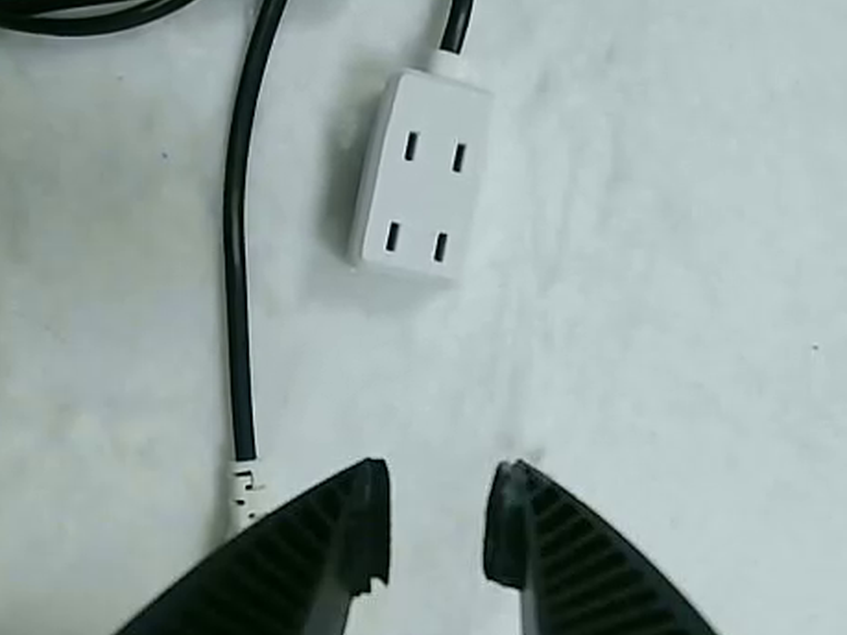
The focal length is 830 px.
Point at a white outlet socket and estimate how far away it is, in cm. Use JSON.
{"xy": [417, 170], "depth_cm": 19.7}
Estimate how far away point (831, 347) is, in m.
0.241
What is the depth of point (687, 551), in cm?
24.2
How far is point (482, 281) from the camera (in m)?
0.224
